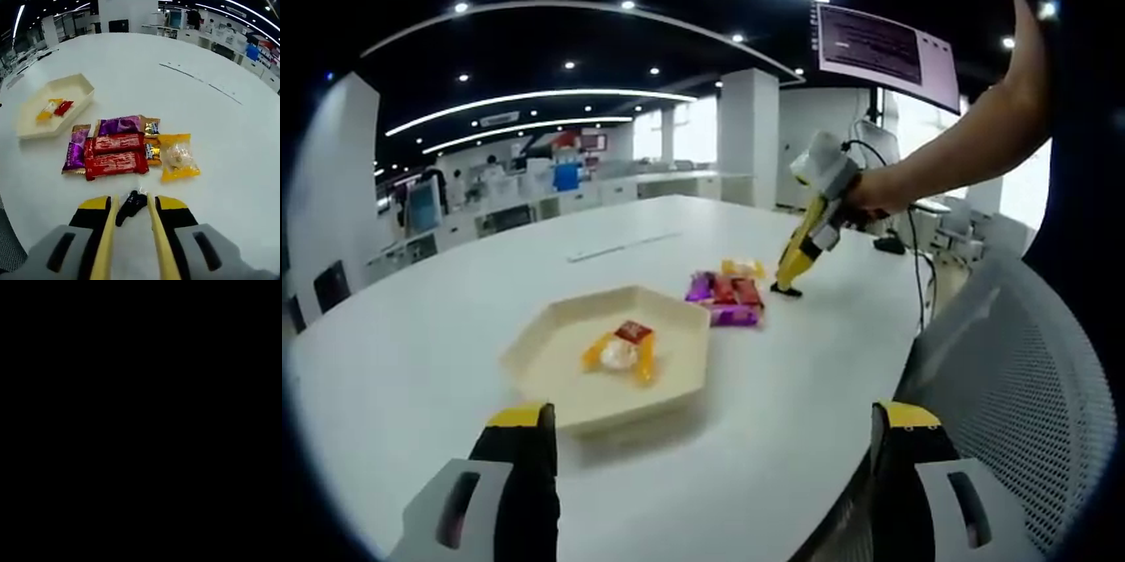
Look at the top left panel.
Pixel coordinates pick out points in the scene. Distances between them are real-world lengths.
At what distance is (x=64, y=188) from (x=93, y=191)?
0.047 metres

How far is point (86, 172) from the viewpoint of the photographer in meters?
0.155

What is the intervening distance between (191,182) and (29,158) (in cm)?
28.7

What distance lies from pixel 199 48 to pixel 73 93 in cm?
79.0

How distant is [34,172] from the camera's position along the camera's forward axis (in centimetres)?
16.0

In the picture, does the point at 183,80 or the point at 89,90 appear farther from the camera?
the point at 183,80

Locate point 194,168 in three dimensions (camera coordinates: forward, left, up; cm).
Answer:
(15.6, -7.4, -3.8)

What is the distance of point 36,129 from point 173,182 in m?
0.285

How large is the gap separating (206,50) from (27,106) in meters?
0.983

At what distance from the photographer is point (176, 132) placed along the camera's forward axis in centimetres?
20.8

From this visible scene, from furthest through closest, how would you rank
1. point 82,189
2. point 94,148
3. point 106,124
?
point 106,124, point 94,148, point 82,189

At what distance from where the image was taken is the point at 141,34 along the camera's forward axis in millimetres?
784

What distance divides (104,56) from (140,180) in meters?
0.502

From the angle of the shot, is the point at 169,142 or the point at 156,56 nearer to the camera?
the point at 169,142

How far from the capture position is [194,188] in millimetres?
155

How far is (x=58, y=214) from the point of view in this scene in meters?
0.128

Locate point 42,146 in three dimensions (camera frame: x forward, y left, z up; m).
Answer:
(0.189, 0.185, -0.012)

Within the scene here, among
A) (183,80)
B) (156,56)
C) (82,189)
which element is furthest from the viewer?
(156,56)

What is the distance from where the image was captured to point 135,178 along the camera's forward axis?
0.536 ft

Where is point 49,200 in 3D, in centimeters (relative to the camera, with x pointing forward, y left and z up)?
(13.7, 13.3, -9.1)

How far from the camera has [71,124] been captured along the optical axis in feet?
0.712

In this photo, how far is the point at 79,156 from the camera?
0.165m

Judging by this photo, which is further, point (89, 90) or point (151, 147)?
point (89, 90)
